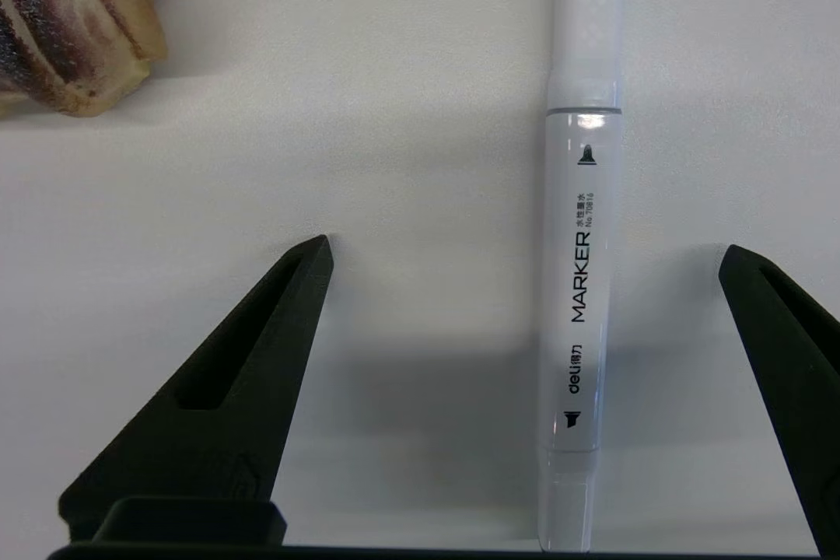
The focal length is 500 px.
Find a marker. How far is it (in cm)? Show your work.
Location: (577, 311)
Edges: (539, 273), (612, 276)
Apparent span = √((612 - 539)² + (276 - 273)²) = 73 px
True span ≈ 1.7 cm
Depth = focal length × true span / apparent span = 500 × 1.7 / 73 = 11.6 cm
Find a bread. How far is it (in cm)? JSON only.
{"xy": [61, 57], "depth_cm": 9.3}
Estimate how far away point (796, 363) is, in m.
0.092
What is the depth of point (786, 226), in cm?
12.2
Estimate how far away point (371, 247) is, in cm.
12.3
